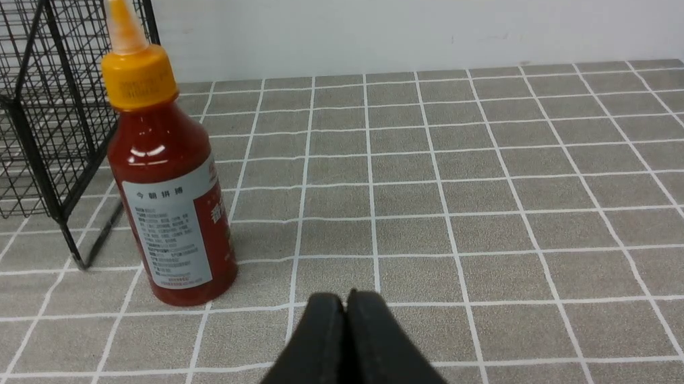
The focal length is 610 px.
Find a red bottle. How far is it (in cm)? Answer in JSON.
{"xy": [160, 157], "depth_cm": 30.5}
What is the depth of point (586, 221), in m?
0.391
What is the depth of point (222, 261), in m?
0.353
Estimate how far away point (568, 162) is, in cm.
44.7
